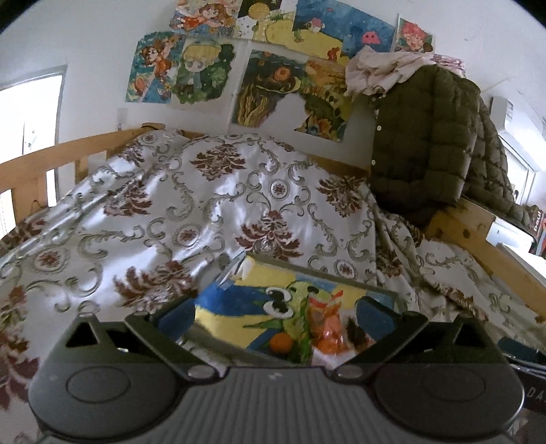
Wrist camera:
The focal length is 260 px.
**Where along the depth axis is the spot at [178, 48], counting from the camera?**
roughly 0.88 m

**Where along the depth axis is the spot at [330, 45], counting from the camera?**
roughly 0.93 m

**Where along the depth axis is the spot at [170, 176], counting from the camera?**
roughly 0.64 m

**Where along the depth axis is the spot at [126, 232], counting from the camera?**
roughly 0.45 m

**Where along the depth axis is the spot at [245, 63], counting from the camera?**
roughly 0.95 m

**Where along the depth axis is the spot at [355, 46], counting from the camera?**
roughly 0.93 m

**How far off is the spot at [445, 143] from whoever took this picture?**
roughly 0.65 m

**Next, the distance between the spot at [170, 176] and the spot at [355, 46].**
roughly 1.06 m

